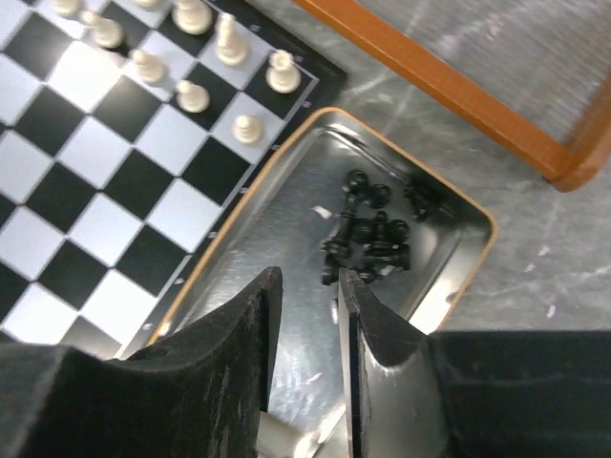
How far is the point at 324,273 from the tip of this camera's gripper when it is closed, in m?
0.107

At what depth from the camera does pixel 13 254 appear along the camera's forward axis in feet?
0.799

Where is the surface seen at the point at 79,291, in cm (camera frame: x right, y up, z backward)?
(-12.9, -3.6, -24.4)

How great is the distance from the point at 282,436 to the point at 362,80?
22.9cm

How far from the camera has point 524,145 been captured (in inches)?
9.38

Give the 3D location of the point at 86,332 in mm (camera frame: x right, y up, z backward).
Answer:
(-125, -59, -243)

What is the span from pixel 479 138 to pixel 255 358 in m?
0.224

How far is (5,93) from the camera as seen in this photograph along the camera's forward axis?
0.807 feet

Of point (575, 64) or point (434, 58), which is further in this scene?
point (575, 64)

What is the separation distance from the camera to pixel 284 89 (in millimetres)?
242

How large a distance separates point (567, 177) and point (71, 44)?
300 mm

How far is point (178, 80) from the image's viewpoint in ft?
0.808

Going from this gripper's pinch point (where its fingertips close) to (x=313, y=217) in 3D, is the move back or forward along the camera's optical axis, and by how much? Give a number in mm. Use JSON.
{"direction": "forward", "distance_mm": 110}

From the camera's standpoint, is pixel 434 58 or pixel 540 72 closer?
pixel 434 58

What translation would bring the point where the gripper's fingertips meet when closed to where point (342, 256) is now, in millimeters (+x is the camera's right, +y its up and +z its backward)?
(21, 2, -99)

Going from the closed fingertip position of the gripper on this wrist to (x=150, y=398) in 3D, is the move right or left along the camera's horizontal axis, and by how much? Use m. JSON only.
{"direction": "left", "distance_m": 0.020}

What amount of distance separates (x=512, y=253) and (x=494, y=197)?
0.038 meters

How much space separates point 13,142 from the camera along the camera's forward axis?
0.245 meters

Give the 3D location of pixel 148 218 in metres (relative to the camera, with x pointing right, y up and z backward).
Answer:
(-0.091, 0.006, -0.245)

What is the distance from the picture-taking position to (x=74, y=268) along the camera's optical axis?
0.244 meters

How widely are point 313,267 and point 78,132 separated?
0.159 meters

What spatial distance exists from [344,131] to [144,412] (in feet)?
0.739

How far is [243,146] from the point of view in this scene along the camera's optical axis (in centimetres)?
24.6

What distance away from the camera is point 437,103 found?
0.867 ft
